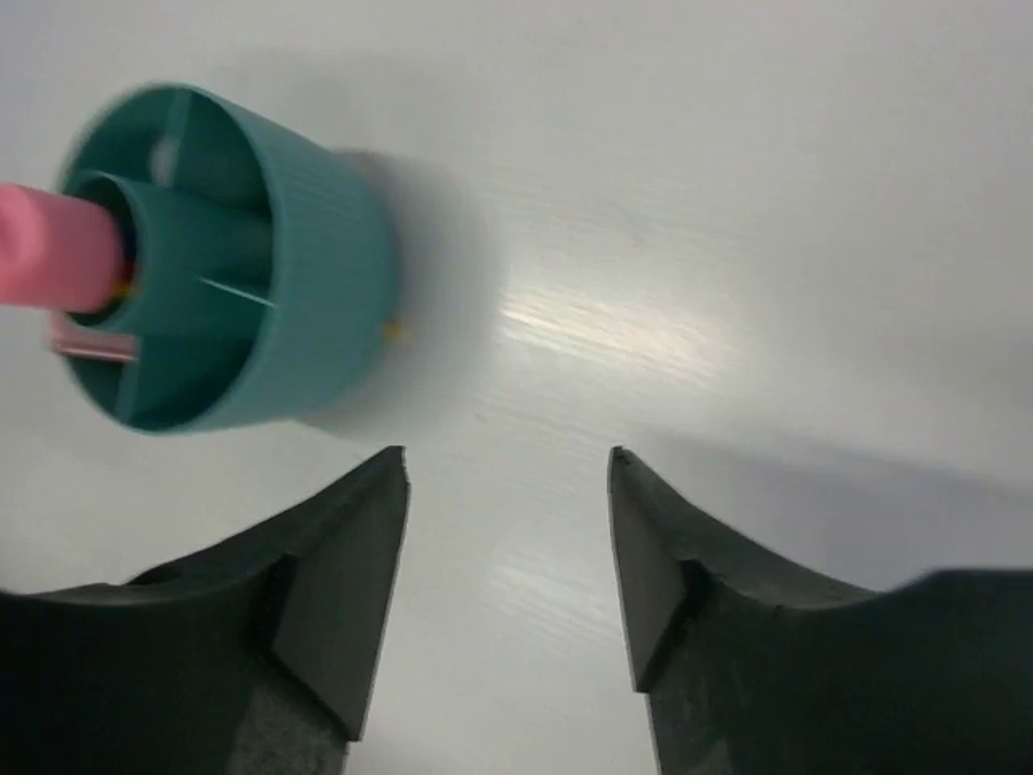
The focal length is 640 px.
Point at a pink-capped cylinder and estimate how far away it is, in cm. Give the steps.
Location: (62, 259)
Edges: (62, 196), (62, 310)
Apparent size = 310 − 196 = 114 px
True size ≈ 4.1 cm
Depth = focal length × true size / apparent size = 640 × 4.1 / 114 = 23.0 cm
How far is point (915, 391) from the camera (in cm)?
23.7
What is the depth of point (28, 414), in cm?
45.7
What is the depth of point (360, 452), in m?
0.34
